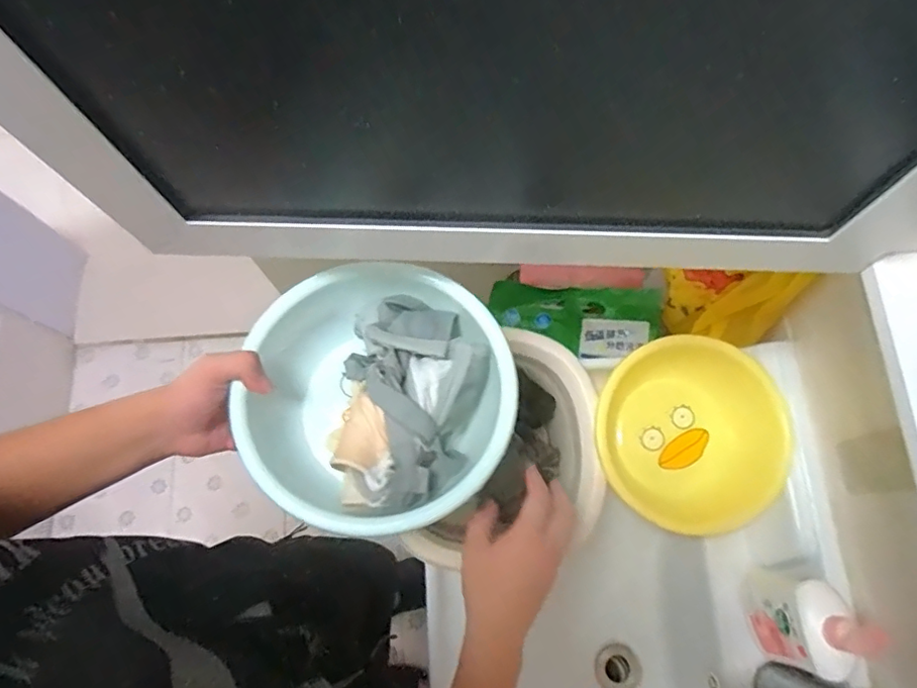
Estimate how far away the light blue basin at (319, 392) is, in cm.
49.7
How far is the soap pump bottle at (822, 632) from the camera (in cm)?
61.3
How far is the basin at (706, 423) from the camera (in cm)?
70.3
